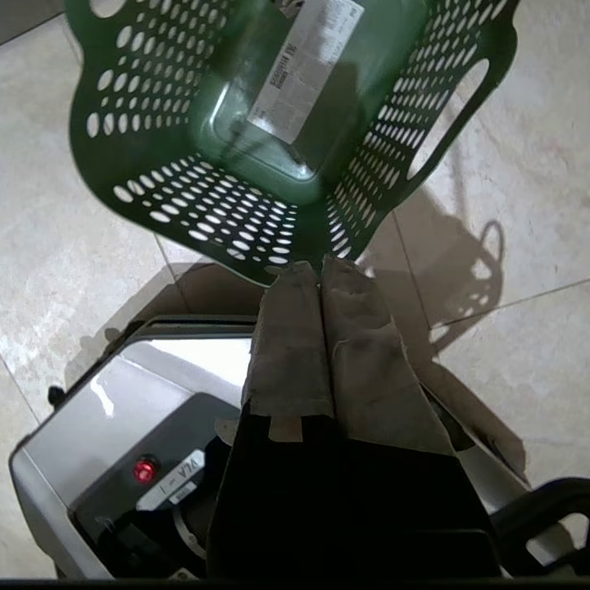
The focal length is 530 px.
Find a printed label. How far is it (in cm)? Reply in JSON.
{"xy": [306, 66], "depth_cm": 70.7}
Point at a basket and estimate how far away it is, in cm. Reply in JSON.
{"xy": [273, 138], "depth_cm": 74.2}
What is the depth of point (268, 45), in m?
0.703
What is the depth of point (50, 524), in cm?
66.2
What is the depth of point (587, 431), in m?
0.852
